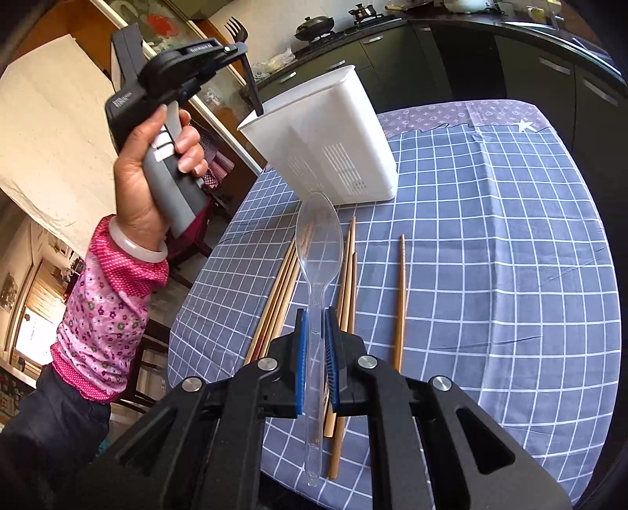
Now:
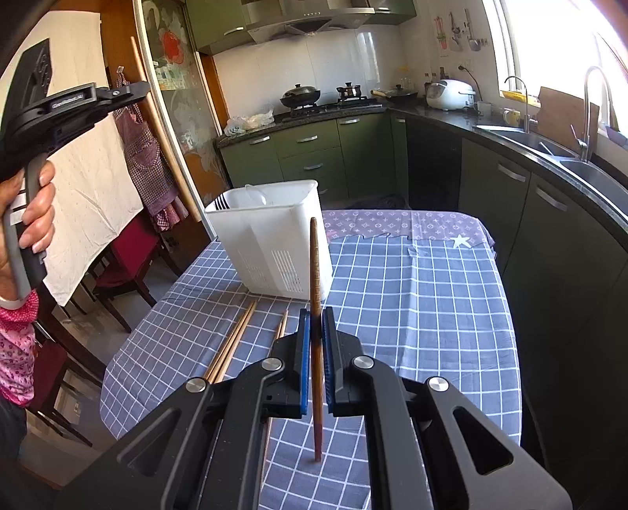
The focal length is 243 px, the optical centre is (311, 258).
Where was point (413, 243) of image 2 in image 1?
[476, 129]
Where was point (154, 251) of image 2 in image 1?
[208, 210]
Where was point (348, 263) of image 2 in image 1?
[412, 158]
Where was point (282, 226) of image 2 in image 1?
[326, 113]
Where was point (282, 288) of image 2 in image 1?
[344, 192]
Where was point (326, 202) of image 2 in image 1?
hidden
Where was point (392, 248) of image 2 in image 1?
[455, 136]
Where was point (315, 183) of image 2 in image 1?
[351, 66]
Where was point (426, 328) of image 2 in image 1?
[513, 216]
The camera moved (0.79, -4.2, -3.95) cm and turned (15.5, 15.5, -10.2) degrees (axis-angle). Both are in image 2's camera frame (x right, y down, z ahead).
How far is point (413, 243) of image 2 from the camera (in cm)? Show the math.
Match in image 1: (476, 129)
Lens distortion: too large to triangulate
Depth: about 39.4 cm
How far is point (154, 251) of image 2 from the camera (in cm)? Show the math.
Match in image 1: (208, 210)
Lens distortion: too large to triangulate
Depth: about 133.6 cm
